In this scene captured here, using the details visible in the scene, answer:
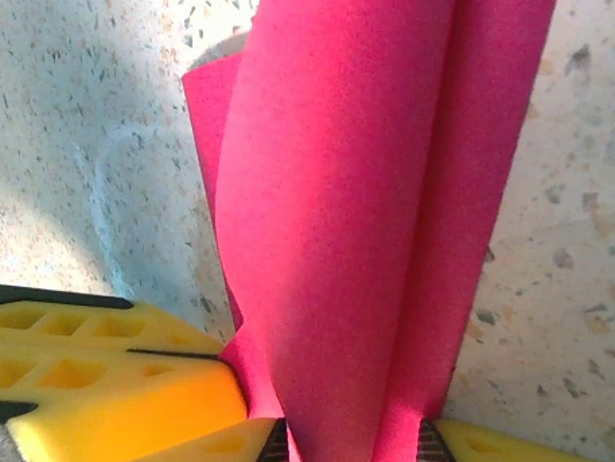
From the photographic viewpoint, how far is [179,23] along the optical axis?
4.42 inches

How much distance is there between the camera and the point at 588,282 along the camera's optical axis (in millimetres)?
62

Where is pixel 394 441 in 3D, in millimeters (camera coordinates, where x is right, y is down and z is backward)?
(16, 38, -94)

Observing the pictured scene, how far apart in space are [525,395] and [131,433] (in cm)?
6.8

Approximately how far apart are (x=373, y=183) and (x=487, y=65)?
2.1 centimetres

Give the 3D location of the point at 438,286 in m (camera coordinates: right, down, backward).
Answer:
(0.020, 0.008, -0.078)

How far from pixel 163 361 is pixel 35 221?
0.503ft

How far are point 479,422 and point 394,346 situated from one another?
1.8 cm

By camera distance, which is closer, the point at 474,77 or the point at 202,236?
the point at 474,77

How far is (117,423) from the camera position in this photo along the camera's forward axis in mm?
94

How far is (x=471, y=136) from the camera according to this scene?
0.068 m

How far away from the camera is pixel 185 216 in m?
0.134

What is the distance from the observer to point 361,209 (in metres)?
0.075

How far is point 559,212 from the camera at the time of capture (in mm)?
63

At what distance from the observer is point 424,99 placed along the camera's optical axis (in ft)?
0.227

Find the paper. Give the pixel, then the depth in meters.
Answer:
(359, 189), 0.074 meters

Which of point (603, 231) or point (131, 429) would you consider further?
point (131, 429)

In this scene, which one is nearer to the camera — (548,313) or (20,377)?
(548,313)
